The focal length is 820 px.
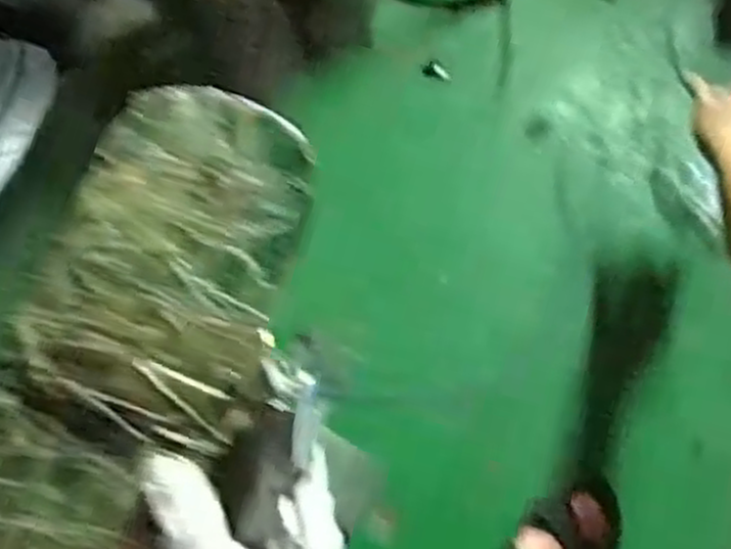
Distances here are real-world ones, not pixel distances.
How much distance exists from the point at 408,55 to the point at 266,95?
21.8cm

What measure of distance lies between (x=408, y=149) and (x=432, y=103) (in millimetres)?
81

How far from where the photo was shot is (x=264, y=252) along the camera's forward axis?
370 mm

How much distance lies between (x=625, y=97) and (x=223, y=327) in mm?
944

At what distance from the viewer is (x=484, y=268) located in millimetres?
1092

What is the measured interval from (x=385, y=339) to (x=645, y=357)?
342mm

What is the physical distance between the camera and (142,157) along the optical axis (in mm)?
375

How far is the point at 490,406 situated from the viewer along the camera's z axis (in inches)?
41.30

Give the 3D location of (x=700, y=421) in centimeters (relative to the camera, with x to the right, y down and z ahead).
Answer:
(41.2, 18.0, 100.0)

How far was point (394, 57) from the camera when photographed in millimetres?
1191

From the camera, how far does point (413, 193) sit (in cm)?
114.0

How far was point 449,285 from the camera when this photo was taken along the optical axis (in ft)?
3.63

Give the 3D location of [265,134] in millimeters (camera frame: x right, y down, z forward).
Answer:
(-47, -66, 381)

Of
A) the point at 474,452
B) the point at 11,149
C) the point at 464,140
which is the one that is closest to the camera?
the point at 11,149

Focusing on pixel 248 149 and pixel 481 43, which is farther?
pixel 481 43

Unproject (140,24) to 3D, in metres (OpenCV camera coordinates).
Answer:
(-0.283, -0.317, 1.024)

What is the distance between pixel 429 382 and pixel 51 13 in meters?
0.63

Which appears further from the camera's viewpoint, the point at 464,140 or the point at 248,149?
the point at 464,140

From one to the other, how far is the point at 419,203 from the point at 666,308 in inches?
13.99

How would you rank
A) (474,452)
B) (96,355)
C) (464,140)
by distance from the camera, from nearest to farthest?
(96,355), (474,452), (464,140)

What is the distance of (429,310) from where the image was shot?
1.11m

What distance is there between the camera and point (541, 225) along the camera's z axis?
1071 mm

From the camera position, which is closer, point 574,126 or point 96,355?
point 96,355
